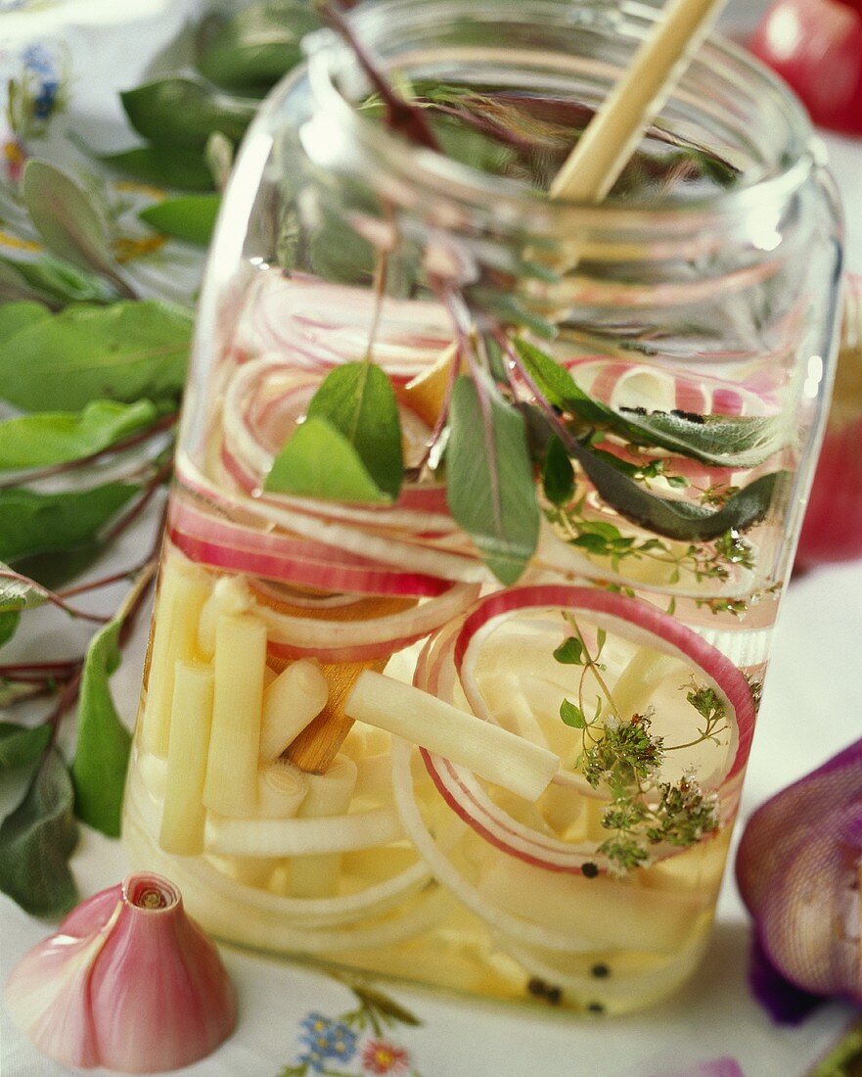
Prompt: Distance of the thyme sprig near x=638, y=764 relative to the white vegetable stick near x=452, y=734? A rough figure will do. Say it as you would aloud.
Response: four centimetres

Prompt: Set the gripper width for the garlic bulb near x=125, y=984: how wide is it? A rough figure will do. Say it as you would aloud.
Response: four centimetres

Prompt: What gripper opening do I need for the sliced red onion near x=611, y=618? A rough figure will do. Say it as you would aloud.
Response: six centimetres

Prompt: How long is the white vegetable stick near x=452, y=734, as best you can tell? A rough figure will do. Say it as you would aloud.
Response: four centimetres

